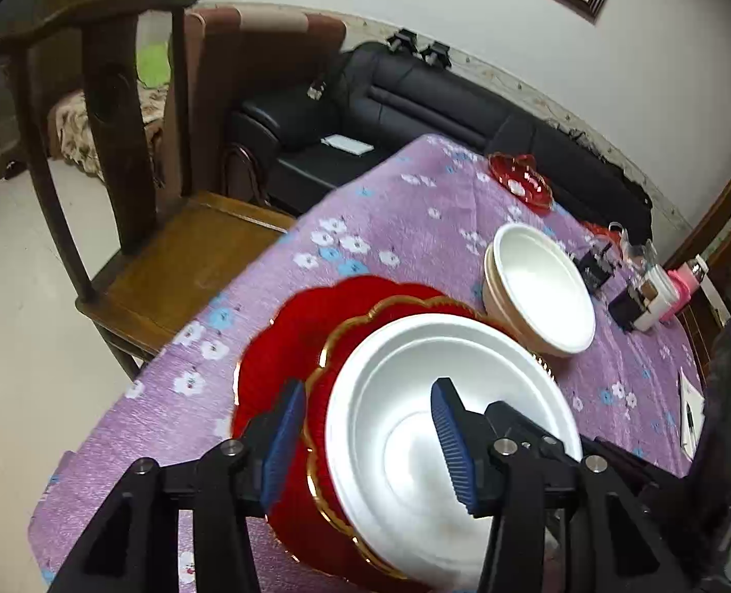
Between the surface at [132, 405] and the surface at [385, 47], what's closest to the camera?
Answer: The surface at [132, 405]
Quick sanity check: the white bowl at [540, 290] more than 5 inches out from the camera? Yes or no?
Answer: Yes
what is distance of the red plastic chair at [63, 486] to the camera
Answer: Red plastic chair not visible
Point to the small red dish, then give the depth in inches.
Answer: [520, 182], 24.1 inches
Let me check the distance from the surface at [272, 152] to the wooden chair at [128, 203].
Answer: Around 28.3 inches
